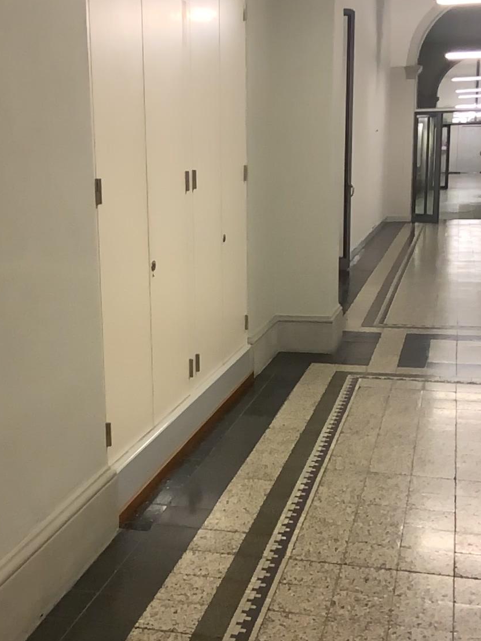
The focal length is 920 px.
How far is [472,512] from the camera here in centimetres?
388

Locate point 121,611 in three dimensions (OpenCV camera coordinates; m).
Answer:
(-0.40, 0.98, 3.08)

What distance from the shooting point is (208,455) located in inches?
184

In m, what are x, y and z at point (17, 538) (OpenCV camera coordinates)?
(-0.72, 0.70, 2.95)

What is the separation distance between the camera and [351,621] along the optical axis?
3.02m

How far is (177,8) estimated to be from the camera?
175 inches

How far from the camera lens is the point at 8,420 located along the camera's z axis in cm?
285

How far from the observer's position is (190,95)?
4.69 m

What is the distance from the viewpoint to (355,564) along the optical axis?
3.43 m

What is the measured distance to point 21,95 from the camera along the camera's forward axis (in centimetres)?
287

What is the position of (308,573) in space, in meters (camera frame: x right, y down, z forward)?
(0.24, 0.92, 3.36)

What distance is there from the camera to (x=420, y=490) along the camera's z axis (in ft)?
13.5
